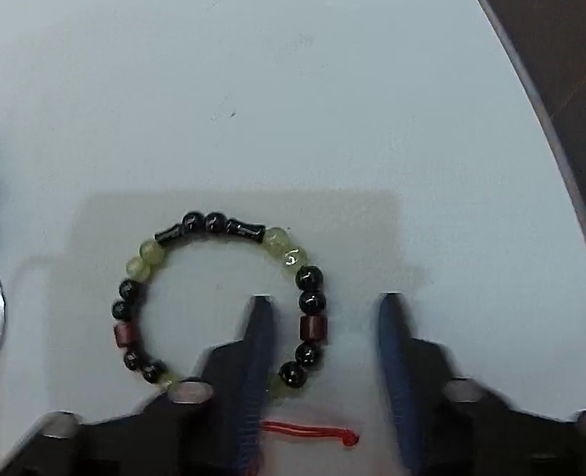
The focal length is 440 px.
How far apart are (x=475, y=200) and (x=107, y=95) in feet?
0.444

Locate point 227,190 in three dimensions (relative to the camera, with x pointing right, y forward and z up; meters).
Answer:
(-0.021, 0.136, 0.015)

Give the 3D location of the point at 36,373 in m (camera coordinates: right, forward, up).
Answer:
(-0.088, 0.128, -0.048)

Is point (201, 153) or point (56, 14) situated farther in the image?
point (56, 14)

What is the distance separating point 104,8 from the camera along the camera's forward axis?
0.160 m

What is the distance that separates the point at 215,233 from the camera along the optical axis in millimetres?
131

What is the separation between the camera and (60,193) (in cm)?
14.2

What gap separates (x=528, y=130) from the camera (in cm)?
13.0

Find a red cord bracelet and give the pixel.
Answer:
(307,434)

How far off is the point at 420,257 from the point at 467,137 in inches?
1.70

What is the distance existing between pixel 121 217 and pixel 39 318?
0.047m

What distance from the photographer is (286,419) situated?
0.390ft

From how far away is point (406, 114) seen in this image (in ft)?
0.446

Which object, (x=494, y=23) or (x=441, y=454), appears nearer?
(x=441, y=454)

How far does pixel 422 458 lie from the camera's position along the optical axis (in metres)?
0.070

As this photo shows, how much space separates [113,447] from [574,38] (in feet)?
2.099

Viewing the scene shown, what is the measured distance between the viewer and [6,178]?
0.146m

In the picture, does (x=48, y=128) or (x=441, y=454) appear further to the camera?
(x=48, y=128)
